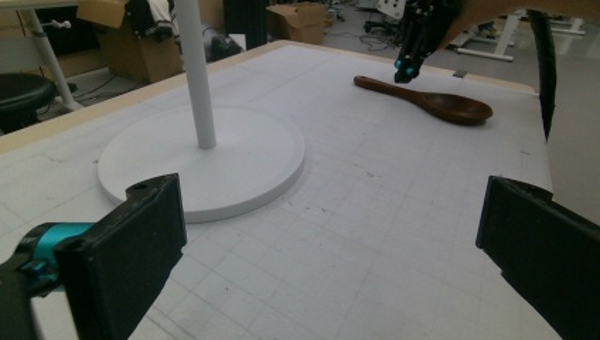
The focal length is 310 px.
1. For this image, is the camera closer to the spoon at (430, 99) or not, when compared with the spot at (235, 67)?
yes
